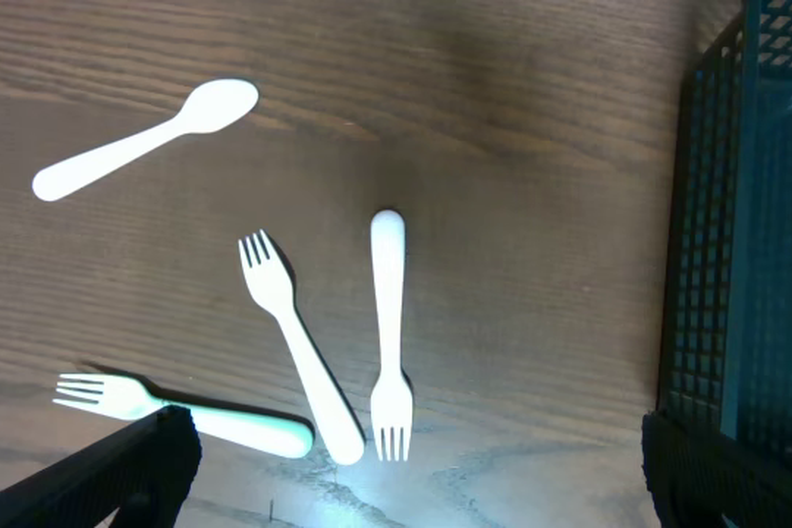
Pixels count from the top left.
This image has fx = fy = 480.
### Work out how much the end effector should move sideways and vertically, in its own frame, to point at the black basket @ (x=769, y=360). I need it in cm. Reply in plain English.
To center the black basket @ (x=769, y=360) on the tool axis, the gripper moves 23.2 centimetres right and 11.9 centimetres down.

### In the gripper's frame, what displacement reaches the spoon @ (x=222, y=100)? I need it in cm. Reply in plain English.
The hand-frame displacement from the fingertips to the spoon @ (x=222, y=100) is 12.9 centimetres left, 3.1 centimetres up and 26.7 centimetres forward.

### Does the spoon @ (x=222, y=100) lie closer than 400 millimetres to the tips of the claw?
yes

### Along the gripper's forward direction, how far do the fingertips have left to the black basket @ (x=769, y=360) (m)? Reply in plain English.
Measured along the approach axis, the fingertips are short of the black basket @ (x=769, y=360) by 0.178 metres.

